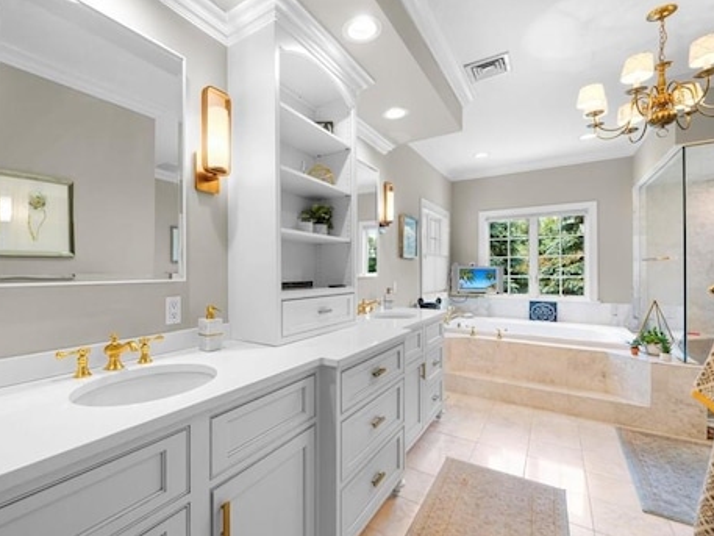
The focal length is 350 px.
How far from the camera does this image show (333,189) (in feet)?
6.53

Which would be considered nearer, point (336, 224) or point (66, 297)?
point (66, 297)

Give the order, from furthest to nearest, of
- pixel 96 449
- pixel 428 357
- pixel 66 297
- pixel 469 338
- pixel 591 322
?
1. pixel 591 322
2. pixel 469 338
3. pixel 428 357
4. pixel 66 297
5. pixel 96 449

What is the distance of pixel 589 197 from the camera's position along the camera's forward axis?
5041 millimetres

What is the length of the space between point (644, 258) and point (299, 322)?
14.0ft

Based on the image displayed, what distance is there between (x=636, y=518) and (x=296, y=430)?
5.96 ft

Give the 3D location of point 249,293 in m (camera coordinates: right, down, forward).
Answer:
(-0.52, 0.12, 1.59)

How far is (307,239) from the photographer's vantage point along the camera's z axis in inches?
76.2

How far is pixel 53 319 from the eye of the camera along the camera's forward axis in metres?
1.00

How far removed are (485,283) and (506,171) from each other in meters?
1.61

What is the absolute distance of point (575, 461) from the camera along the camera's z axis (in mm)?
2431

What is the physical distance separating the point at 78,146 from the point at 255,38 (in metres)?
0.94

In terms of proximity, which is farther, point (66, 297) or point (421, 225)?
point (421, 225)

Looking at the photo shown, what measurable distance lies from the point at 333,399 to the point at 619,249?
4.88 m

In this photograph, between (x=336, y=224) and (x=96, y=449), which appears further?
(x=336, y=224)

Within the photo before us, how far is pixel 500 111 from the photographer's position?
354cm

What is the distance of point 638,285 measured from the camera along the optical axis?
15.0 feet

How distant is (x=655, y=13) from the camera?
2159mm

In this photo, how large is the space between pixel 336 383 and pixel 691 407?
2898 mm

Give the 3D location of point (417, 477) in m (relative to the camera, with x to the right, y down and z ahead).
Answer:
(0.32, 1.21, 2.12)

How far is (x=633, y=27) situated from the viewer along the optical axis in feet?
8.00

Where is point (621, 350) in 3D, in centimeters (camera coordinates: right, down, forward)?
(218, 71, 340)

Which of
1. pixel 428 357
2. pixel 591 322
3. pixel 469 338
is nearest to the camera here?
pixel 428 357
